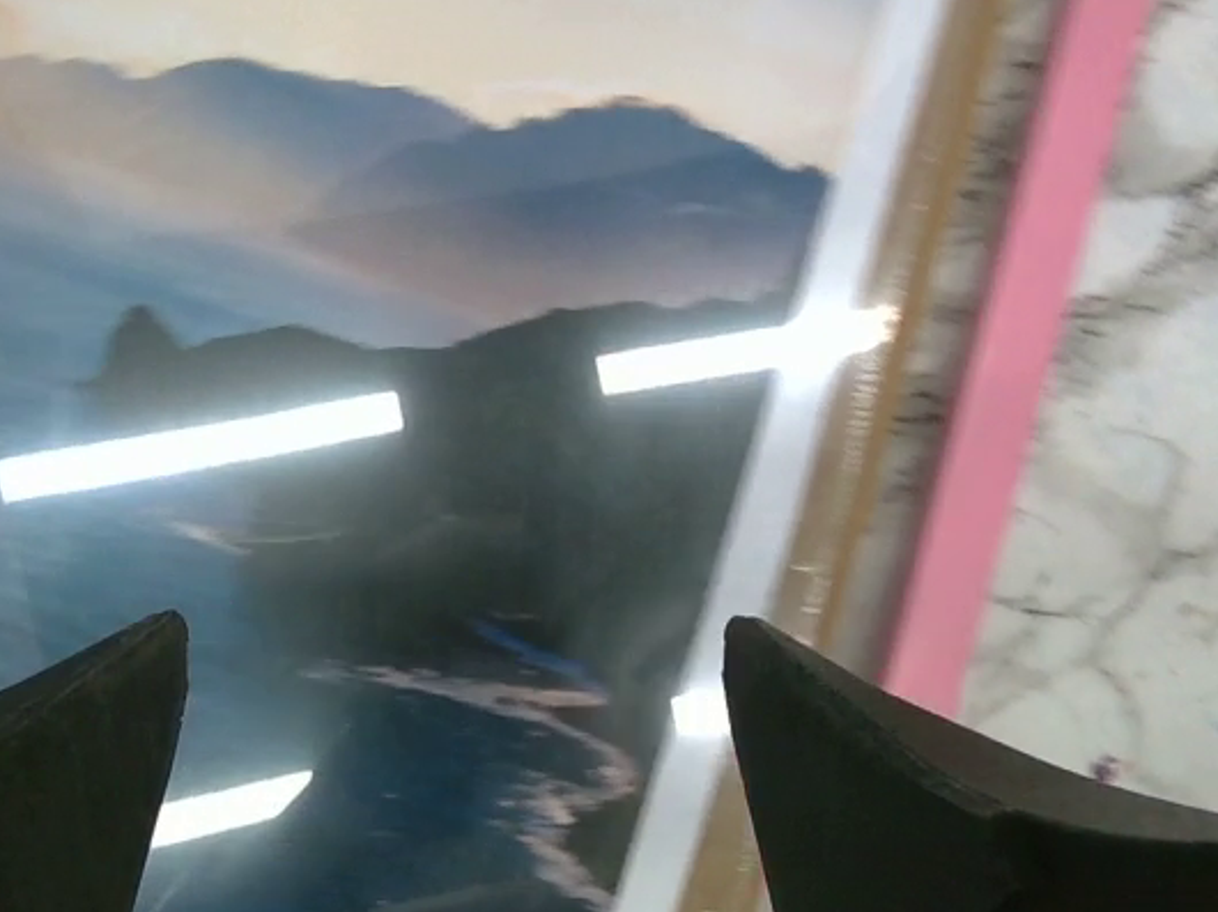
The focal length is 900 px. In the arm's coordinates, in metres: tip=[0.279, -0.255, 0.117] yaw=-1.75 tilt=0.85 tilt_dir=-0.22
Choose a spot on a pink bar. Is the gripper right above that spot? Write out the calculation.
Pink bar: at (1108, 8)
Going straight down, the gripper lands at: (455, 582)
Error right in the image ≈ 0.179 m
Error up in the image ≈ 0.156 m
Image right, in the arm's axes = (cos(yaw), sin(yaw)) = (cos(-1.75), sin(-1.75)) = (-0.178, -0.984)
Image up, in the arm's axes = (-sin(yaw), cos(yaw)) = (0.984, -0.178)
Move = error right · image right + error up · image up = 0.179 · (-0.178, -0.984) + 0.156 · (0.984, -0.178) = (0.122, -0.204) m
Goal = tip + move = (0.279, -0.255) + (0.122, -0.204) = (0.401, -0.459) m
Length of the move = √(0.122² + (-0.204)²) = 0.238 m
Lined up (within 0.02 m)? 0.238 ≥ 0.02, so no
